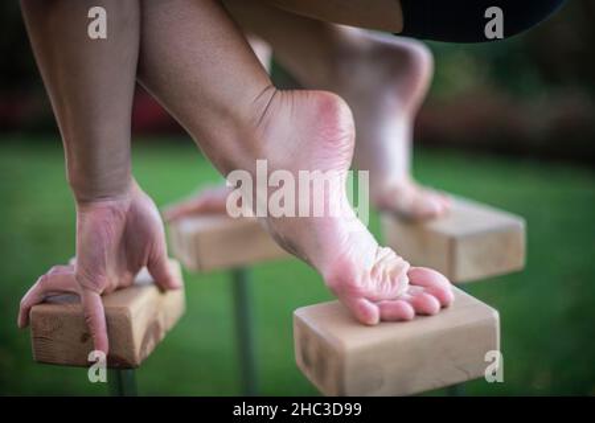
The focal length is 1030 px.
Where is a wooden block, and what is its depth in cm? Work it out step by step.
Pixel: (394, 349)
Edges: (296, 354), (497, 341)
Span in the image = √((497 − 296)² + (354 − 341)²) = 201 px
True span ≈ 17.0 cm
Distance from the camera = focal length × true span ÷ span in the image = 1030 × 17.0 ÷ 201 = 87.1 cm
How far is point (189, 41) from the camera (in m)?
0.90
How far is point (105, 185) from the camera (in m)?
0.95
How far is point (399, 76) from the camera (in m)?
1.27
